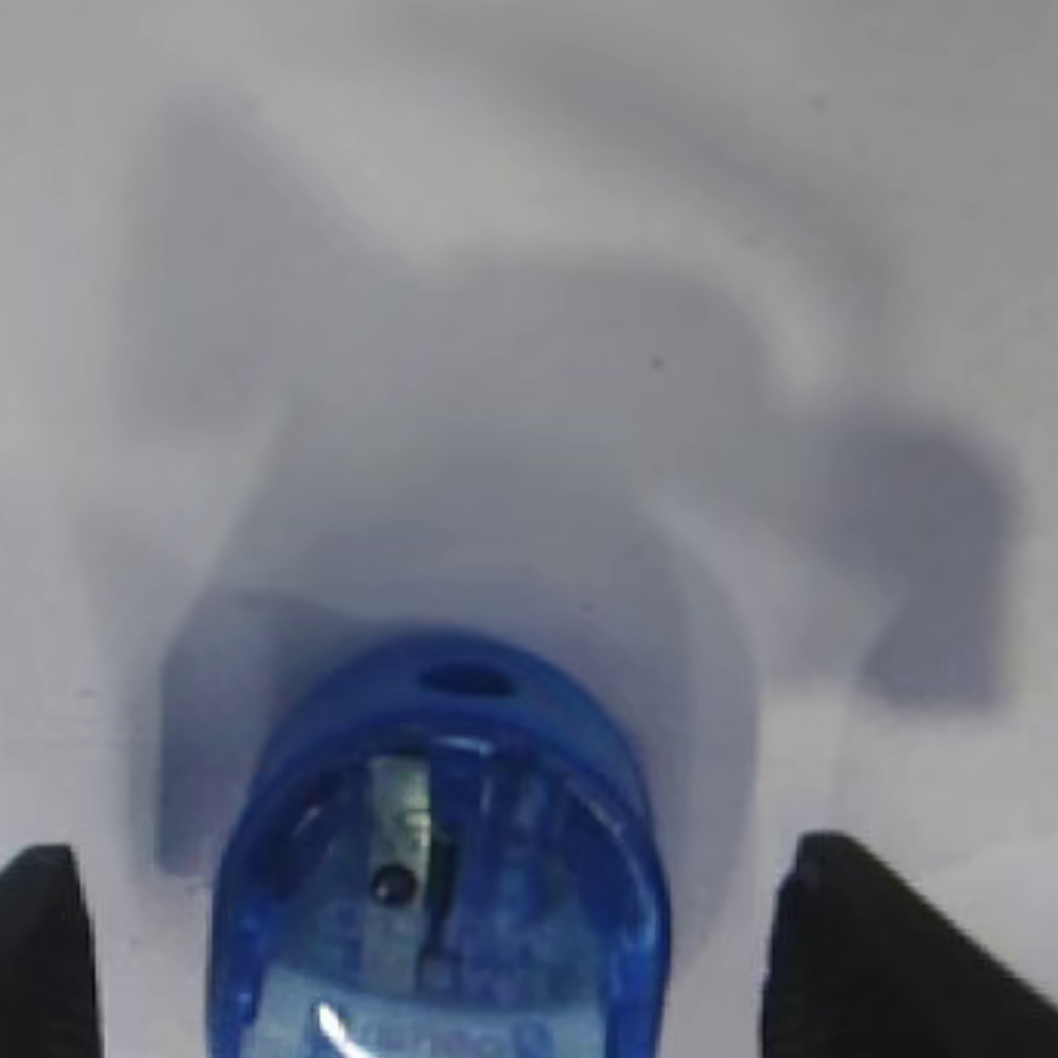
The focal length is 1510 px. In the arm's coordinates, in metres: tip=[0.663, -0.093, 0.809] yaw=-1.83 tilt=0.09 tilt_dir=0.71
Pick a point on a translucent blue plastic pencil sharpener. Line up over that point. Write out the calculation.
Translucent blue plastic pencil sharpener: pixel (438, 930)
Spot straight below the gripper: (421, 881)
Gap right in the picture ≈ 0.002 m
Gap up in the picture ≈ -0.003 m
Picture right, in the arm's axes = (cos(yaw), sin(yaw)) = (cos(-1.83), sin(-1.83)) = (-0.256, -0.967)
Picture up, in the arm's axes = (-sin(yaw), cos(yaw)) = (0.967, -0.256)
Move = gap right * picture right + gap up * picture up = 0.002 * (-0.256, -0.967) + (-0.003) * (0.967, -0.256) = (-0.003, -0.001) m
Target = tip + move = (0.663, -0.093) + (-0.003, -0.001) = (0.660, -0.094) m
Distance to move = sqrt((-0.003)^2 + (-0.001)^2) = 0.003 m
Lined up to begin with (within 0.02 m)? 0.003 < 0.02, so yes
